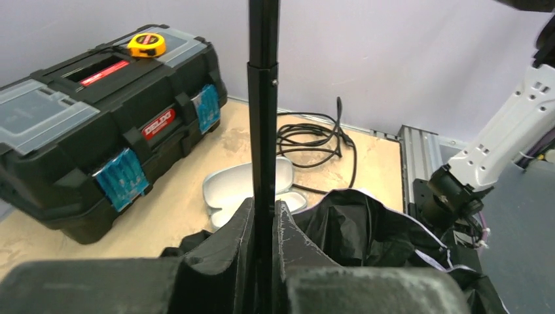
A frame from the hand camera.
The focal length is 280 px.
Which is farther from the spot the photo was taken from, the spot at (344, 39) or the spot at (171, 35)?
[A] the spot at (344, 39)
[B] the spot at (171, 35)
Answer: [A]
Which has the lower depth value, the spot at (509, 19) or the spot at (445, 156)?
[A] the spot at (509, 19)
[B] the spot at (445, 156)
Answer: [A]
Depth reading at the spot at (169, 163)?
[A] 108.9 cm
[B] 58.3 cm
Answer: [B]
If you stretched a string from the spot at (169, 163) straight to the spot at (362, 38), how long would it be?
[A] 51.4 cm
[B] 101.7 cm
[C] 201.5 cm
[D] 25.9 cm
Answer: [A]
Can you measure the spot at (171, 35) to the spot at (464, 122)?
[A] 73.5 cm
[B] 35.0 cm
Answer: [A]
